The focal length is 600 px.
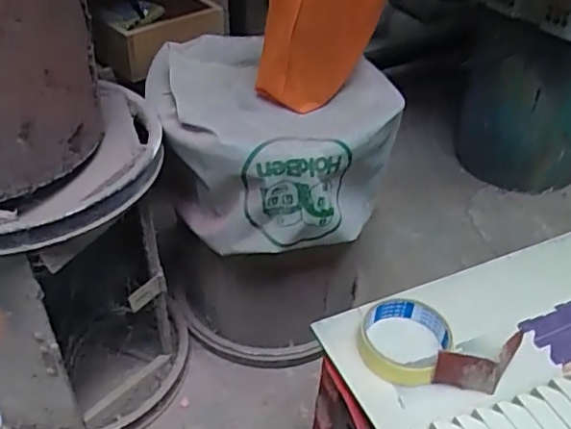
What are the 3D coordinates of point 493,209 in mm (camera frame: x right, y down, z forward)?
(397, -10, 1150)

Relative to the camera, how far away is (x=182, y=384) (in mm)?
857

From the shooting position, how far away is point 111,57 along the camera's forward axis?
0.81 meters

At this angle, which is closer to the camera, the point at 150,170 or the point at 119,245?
the point at 150,170

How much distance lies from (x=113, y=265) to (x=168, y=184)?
0.17 meters

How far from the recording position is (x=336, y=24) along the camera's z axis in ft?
2.05

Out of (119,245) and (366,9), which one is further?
(119,245)

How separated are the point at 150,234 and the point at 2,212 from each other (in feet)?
0.60

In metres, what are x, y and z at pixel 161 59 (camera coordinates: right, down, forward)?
(-0.156, -0.196, 0.760)

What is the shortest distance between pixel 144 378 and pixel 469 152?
0.77m

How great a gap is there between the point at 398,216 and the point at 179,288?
1.374 ft

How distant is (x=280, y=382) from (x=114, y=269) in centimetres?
29.4

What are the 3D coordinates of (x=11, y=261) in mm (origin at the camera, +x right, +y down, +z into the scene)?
(-266, 45, 583)

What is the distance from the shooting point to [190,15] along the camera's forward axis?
79.2 centimetres

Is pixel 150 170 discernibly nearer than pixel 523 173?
Yes

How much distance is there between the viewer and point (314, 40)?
2.084ft

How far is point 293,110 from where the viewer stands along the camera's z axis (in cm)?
69.8

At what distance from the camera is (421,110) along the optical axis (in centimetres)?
130.3

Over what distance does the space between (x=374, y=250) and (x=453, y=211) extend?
212mm

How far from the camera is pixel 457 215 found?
113.8 cm

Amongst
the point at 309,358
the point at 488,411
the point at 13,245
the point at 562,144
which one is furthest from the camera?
the point at 562,144

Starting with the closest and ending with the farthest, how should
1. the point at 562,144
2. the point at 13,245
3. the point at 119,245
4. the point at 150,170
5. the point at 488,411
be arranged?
the point at 488,411
the point at 13,245
the point at 150,170
the point at 119,245
the point at 562,144

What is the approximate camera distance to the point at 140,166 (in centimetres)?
61.2
